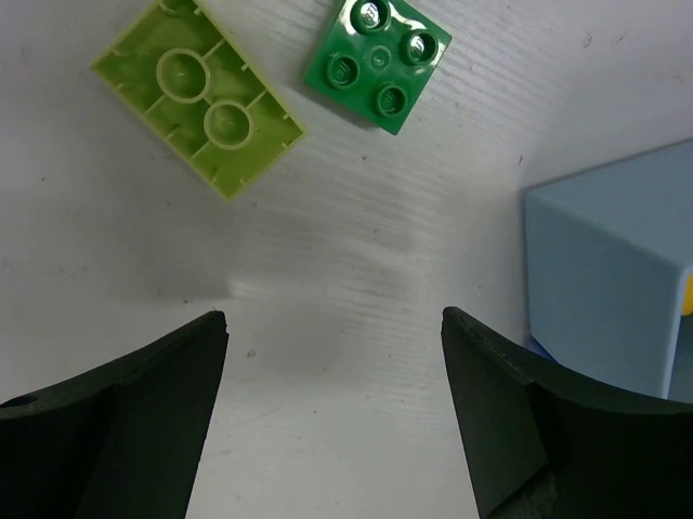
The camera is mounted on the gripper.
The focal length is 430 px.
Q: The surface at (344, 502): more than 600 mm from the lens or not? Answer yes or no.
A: No
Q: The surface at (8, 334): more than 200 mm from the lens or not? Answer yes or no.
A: No
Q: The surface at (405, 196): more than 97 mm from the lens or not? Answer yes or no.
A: Yes
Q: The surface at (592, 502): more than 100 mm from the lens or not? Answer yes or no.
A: No
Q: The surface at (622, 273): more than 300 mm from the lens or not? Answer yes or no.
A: No
